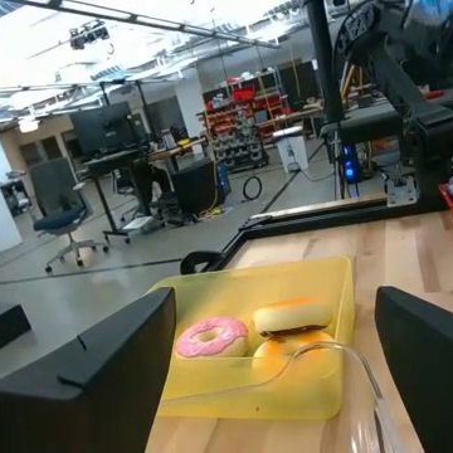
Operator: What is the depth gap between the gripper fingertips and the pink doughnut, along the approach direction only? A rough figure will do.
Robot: 27 centimetres
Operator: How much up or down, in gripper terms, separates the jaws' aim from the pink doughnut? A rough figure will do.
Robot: down 20 centimetres
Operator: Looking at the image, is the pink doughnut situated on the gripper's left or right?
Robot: left
